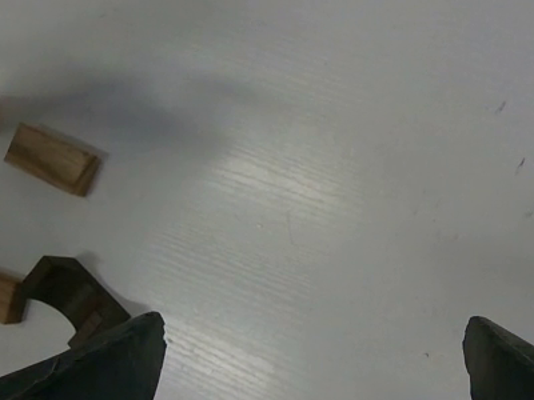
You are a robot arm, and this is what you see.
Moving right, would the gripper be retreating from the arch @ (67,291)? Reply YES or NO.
YES
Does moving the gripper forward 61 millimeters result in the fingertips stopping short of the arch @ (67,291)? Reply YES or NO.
YES
